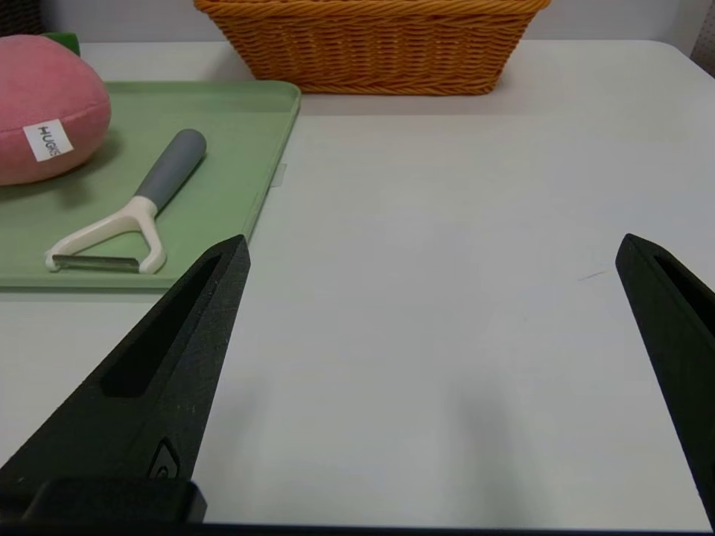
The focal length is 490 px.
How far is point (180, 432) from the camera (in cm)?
7.9
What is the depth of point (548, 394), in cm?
21.4
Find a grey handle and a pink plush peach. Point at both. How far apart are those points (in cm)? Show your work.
Grey handle: pixel (173, 171), depth ≈ 32.4 cm
Pink plush peach: pixel (3, 108), depth ≈ 28.6 cm
Offset in the image plane ≈ 9.1 cm
Depth offset = 32.4 - 28.6 = 3.8 cm
Straight-line distance = √(offset in the image plane² + depth offset²) = √(9.1² + 3.8²) = 9.9 cm
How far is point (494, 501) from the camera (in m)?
0.180
